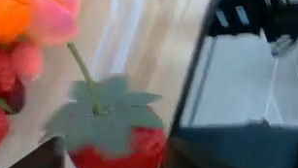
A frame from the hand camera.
The actual distance between the point at (137,73) and the point at (0,92) is close to 7 inches.
Measured point to point, the point at (162,81) and the point at (221,47) are 82 inches apart.
Seen from the camera, the point at (207,36) lies at a depth of 19 inches.
Given the point at (0,92) and the point at (137,73), the farther one from the lens is the point at (137,73).
The camera is separated from the point at (46,161) by 3 inches.
